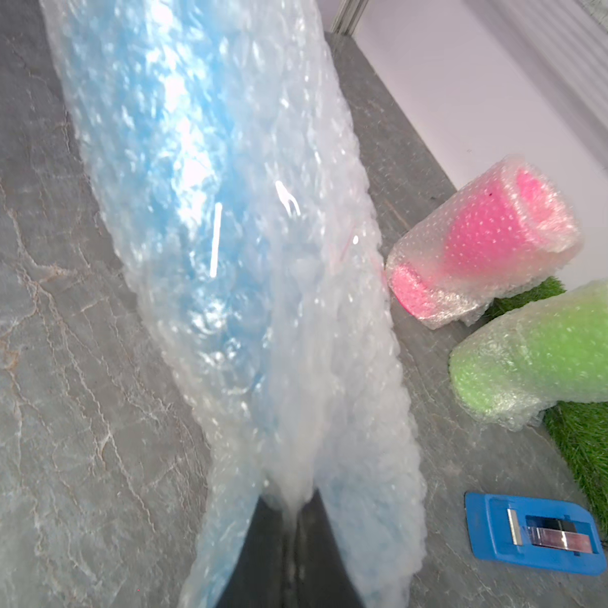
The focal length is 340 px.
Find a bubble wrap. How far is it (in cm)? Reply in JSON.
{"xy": [499, 237], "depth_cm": 29.8}
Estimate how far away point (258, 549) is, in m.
0.065
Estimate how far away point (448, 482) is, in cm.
34.9
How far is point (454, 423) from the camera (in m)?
0.385
